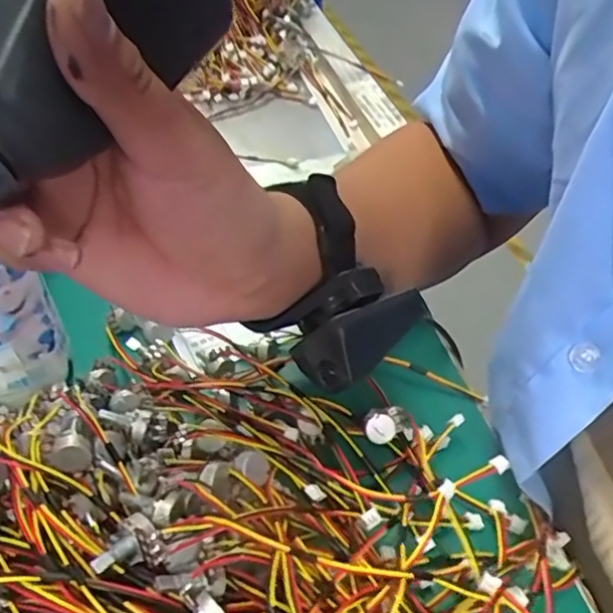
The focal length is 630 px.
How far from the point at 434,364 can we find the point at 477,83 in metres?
0.160

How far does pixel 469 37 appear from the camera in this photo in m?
0.331

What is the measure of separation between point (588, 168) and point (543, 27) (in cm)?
9.8

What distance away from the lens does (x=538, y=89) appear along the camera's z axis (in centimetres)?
31.0

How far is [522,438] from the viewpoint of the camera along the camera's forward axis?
0.262 meters

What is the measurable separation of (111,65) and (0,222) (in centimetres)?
6.2

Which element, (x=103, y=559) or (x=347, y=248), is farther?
(x=347, y=248)

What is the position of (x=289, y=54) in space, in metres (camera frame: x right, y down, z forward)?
(-0.018, -0.266, 0.663)

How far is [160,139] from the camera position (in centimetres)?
19.3

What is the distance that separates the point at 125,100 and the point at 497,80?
0.715ft

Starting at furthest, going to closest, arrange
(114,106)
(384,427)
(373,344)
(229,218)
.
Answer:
(384,427), (373,344), (229,218), (114,106)

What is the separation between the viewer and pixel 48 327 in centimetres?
33.9

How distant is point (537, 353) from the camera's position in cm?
25.0

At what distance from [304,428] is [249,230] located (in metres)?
0.138

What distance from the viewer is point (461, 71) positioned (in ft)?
1.142

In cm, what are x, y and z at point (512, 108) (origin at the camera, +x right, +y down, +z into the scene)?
(10.7, -10.3, 32.5)

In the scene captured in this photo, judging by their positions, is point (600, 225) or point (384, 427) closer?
point (600, 225)

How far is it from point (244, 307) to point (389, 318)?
0.224 ft

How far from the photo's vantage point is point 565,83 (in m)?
0.265

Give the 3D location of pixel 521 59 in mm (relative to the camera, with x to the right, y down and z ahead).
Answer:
(104, -120, 305)

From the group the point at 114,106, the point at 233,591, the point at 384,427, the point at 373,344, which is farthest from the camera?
the point at 384,427

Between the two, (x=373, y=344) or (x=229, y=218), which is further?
(x=373, y=344)

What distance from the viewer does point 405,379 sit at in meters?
0.358
